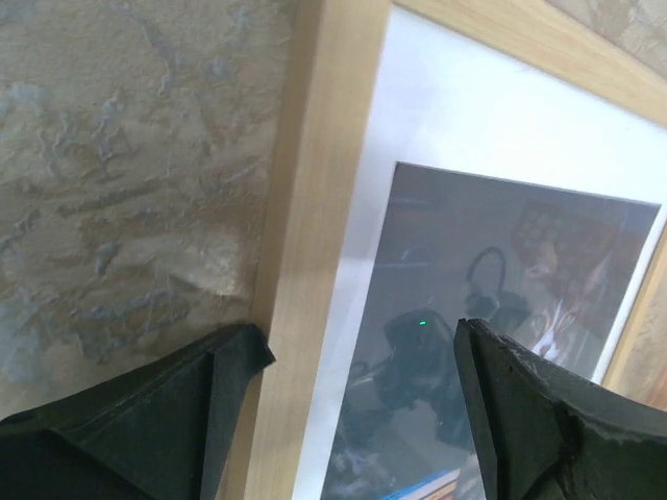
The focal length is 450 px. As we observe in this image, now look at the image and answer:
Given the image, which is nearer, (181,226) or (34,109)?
(34,109)

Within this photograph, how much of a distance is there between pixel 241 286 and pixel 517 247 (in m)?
0.147

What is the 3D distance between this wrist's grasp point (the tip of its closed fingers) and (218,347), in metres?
0.045

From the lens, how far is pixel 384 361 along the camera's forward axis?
0.195 metres

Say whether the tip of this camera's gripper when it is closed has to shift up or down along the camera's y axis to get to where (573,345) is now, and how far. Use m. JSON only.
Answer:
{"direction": "down", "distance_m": 0.043}

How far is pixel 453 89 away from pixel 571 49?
7.2cm

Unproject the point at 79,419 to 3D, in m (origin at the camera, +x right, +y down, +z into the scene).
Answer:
(-0.039, 0.026, 0.073)

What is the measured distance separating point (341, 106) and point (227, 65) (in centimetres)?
3.4

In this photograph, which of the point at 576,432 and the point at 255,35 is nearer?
the point at 576,432

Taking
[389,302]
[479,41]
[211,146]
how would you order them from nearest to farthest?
1. [211,146]
2. [479,41]
3. [389,302]

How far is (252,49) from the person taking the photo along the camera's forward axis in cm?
12.4

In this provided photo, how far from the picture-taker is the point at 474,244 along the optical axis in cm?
20.4

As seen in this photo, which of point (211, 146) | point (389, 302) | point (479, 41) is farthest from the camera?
point (389, 302)

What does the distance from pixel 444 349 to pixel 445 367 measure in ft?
0.040

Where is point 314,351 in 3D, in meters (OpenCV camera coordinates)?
(-0.007, 0.037, 0.164)

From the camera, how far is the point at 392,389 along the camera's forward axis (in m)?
0.204

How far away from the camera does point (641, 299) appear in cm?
35.0

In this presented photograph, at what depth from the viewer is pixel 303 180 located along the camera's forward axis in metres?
0.137

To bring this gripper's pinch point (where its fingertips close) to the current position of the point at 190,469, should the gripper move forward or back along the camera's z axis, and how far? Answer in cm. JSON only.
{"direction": "back", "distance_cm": 4.3}

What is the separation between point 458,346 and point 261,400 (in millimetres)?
70

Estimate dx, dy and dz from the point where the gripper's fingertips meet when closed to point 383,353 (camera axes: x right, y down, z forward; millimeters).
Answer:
(15, 19, 45)

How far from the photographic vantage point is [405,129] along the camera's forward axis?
159mm

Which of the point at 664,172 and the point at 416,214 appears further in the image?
the point at 664,172

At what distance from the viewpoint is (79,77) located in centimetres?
10.7

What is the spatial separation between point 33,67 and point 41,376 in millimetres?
77

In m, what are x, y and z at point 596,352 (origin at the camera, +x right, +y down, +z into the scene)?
(0.211, 0.083, 0.339)

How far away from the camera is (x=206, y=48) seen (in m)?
0.118
